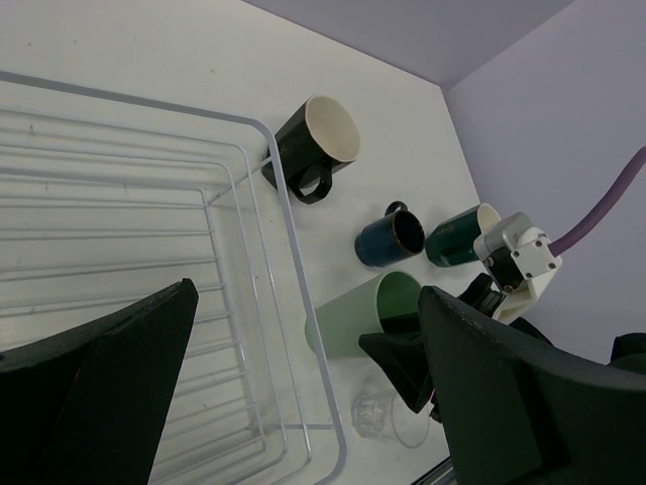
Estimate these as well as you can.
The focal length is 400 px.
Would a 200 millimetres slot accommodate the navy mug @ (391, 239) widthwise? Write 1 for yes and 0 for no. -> 1
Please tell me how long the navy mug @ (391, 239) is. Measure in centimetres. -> 9.4 centimetres.
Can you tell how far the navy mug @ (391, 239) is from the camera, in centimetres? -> 50.2 centimetres.
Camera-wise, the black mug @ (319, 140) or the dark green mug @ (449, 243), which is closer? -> The black mug.
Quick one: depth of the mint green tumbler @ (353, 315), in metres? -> 0.387 metres.
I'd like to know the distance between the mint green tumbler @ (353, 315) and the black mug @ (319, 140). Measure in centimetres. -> 19.3 centimetres.
